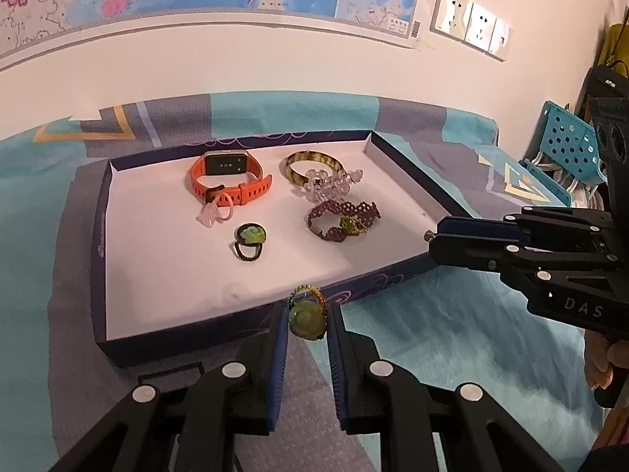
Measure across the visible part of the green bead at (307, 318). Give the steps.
Actual span ≈ 1.7 cm
Endpoints: (307, 300), (307, 340)
Apparent span = 340 − 300 = 40 px
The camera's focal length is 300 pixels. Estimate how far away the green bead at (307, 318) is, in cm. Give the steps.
Distance = focal length × actual span ÷ apparent span = 300 × 1.7 ÷ 40 = 12.8 cm
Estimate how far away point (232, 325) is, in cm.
14.9
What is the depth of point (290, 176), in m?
0.281
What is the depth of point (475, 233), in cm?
15.8
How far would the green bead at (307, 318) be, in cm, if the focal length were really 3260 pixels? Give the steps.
Distance = focal length × actual span ÷ apparent span = 3260 × 1.7 ÷ 40 = 138.6 cm
